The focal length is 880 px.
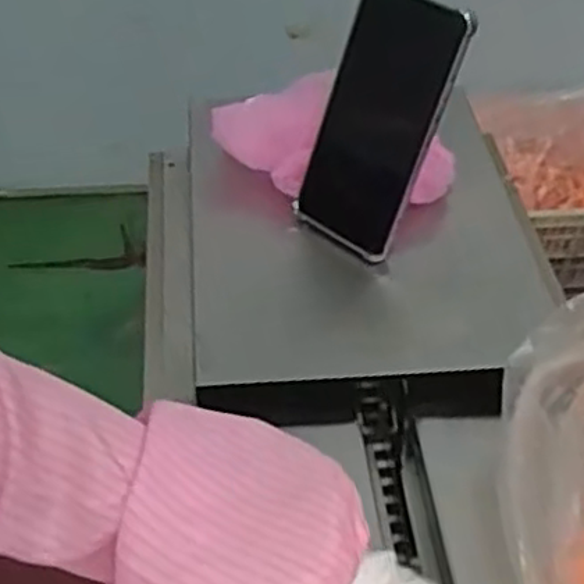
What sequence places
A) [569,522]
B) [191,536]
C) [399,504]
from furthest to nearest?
[399,504]
[569,522]
[191,536]

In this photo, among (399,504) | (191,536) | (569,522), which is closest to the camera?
(191,536)

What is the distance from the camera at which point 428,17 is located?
511 mm

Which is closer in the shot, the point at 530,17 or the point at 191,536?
the point at 191,536

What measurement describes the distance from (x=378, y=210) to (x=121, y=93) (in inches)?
43.44

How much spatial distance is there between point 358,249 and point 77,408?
275mm

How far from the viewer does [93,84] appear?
1616 mm

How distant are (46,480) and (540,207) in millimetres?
1267

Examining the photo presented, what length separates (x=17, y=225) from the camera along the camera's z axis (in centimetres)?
180.4

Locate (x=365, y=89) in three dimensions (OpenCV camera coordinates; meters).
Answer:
(0.045, -0.127, 0.554)

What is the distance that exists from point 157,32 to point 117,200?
0.412m

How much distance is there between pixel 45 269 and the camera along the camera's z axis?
5.729 feet

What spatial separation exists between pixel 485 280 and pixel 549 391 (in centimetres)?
20.5

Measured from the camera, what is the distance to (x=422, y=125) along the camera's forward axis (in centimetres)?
53.5

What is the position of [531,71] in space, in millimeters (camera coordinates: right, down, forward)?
(460, -426, 1727)

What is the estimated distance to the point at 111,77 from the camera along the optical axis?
5.120ft

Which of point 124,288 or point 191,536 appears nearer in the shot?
point 191,536

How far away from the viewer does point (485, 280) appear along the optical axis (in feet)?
2.339

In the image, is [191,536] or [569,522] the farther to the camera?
[569,522]

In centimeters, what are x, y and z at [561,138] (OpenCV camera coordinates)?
(44.0, -25.4, 147.7)

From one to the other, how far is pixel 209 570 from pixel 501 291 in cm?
44.6

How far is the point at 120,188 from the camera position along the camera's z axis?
1.829m

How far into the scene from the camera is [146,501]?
34.2 centimetres
